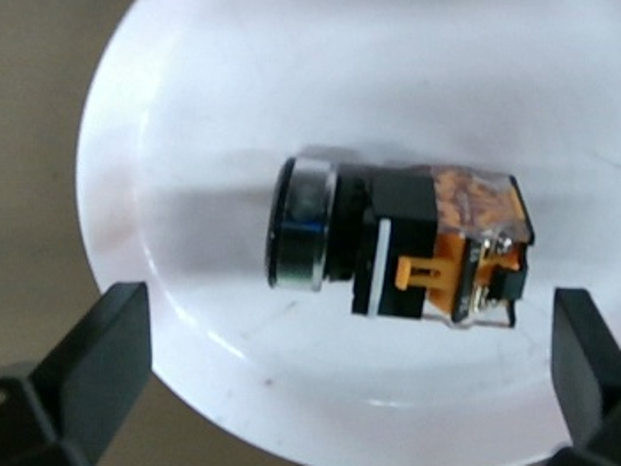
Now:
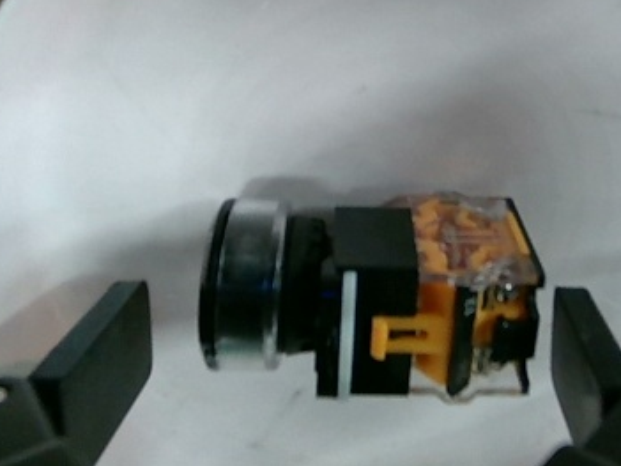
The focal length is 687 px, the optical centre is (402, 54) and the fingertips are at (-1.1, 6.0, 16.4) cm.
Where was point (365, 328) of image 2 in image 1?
[393, 264]
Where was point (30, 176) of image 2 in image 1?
[148, 87]
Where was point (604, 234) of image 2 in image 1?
[572, 246]
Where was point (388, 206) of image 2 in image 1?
[414, 172]
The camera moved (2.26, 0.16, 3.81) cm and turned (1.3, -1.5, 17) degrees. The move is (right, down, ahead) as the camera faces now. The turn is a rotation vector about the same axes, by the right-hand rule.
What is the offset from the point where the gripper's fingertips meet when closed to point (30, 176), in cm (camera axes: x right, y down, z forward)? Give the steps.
In image 1: (148, 87)
Lens distortion: small
Corrected for the turn = (148, 87) rotated by (-1.3, 1.5, -17) degrees = (190, 172)
Disparity in x = 190 − 30 = 160 px
Pixels from centre = 190 − 402 = -212 px
Depth = (focal length × move right − pixels from centre × move ahead) ÷ disparity = (687 × 2.26 − (-212) × 3.81) ÷ 160 = (1552.62 − (-807.72)) ÷ 160 = 2360.34 ÷ 160 = 14.8 cm
Right of the camera = (x − centre x) × depth ÷ focal length = (30 − 402) × 14.8 ÷ 687 = -8.0 cm
Down from the camera = (y − centre y) × depth ÷ focal length = (176 − 54) × 14.8 ÷ 687 = 2.6 cm
Offset = (right, down, depth) − fingertips = (-8.0, 2.6, 14.8) − (-1.1, 6.0, 16.4) = (-6.9, -3.4, -1.6) cm
Is that point where the fingertips would close? no
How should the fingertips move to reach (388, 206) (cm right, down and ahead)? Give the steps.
In image 1: (414, 172)
Lens distortion: small
Corrected for the turn = (414, 172) rotated by (-1.3, 1.5, -17) degrees = (468, 177)
Disparity in x = 468 − 388 = 80 px
Pixels from centre = 468 − 402 = 66 px
Depth = (focal length × move right − pixels from centre × move ahead) ÷ disparity = (687 × 2.26 − 66 × 3.81) ÷ 80 = (1552.62 − 251.46) ÷ 80 = 1301.16 ÷ 80 = 16.3 cm
Right of the camera = (x − centre x) × depth ÷ focal length = (388 − 402) × 16.3 ÷ 687 = -0.3 cm
Down from the camera = (y − centre y) × depth ÷ focal length = (206 − 54) × 16.3 ÷ 687 = 3.6 cm
Offset = (right, down, depth) − fingertips = (-0.3, 3.6, 16.3) − (-1.1, 6.0, 16.4) = (0.8, -2.4, -0.1) cm
Is that point where the fingertips would close? no
